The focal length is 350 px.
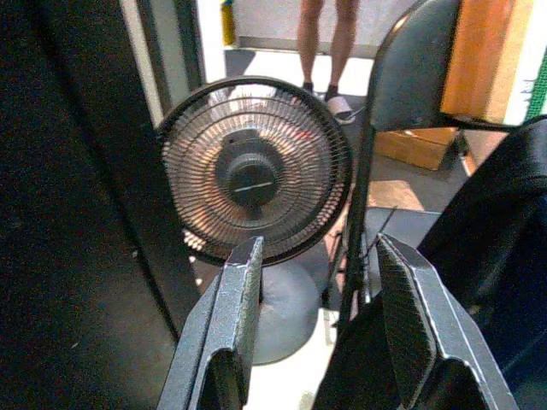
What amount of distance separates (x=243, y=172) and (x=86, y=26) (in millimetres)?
302

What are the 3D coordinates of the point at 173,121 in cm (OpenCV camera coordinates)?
(-14.7, -12.0, 48.1)

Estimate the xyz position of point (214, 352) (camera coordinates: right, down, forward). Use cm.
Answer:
(-1.2, 2.8, 6.8)

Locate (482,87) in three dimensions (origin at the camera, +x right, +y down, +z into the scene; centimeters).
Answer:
(20.8, -12.3, 34.9)

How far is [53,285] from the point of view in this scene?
0.236 m

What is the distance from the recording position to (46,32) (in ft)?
0.669

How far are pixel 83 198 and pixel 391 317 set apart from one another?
0.813 ft

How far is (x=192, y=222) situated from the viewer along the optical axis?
551 mm

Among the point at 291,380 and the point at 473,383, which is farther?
the point at 291,380

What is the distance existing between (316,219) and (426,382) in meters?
0.520

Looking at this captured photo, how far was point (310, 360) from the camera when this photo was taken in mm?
801

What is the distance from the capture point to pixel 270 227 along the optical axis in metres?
0.578

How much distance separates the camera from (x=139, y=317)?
1.241 ft

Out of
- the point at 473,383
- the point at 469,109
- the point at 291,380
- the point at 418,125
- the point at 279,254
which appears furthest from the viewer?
the point at 291,380

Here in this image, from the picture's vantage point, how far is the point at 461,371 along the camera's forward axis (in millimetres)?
65

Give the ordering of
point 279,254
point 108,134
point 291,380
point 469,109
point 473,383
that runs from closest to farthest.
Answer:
point 473,383 → point 108,134 → point 469,109 → point 279,254 → point 291,380

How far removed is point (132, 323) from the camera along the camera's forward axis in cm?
36.2

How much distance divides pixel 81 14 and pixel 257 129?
0.965 ft

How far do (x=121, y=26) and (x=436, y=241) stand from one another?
0.319 meters

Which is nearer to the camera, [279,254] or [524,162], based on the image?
[524,162]

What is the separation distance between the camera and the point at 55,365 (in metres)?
0.248

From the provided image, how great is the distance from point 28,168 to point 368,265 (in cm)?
44.4

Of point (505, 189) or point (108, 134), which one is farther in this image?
point (108, 134)
